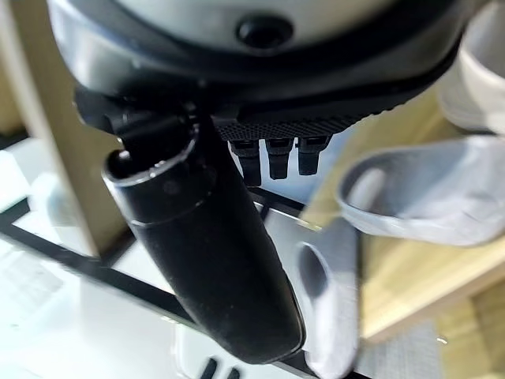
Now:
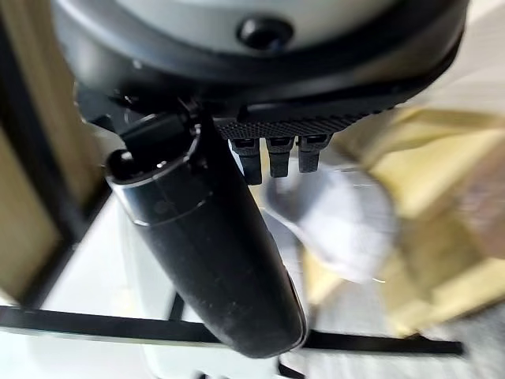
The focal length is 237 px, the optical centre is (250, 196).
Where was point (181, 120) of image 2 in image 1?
on the gripper
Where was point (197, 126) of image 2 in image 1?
on the gripper
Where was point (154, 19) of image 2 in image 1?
on the gripper
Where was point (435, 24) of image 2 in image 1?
on the gripper
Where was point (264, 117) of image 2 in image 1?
on the gripper
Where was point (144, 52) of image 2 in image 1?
on the gripper
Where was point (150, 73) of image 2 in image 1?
on the gripper
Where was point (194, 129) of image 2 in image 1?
on the gripper
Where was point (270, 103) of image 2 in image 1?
on the gripper
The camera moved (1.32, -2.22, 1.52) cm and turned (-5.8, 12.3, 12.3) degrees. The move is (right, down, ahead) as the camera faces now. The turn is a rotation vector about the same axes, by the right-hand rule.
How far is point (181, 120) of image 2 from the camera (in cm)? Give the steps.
Same point in image 1: it moves with the camera, so can't triangulate
Depth by eye ~ 5.2 cm
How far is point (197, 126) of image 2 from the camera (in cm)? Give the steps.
Same point in image 1: it moves with the camera, so can't triangulate
Depth by eye ~ 5.4 cm
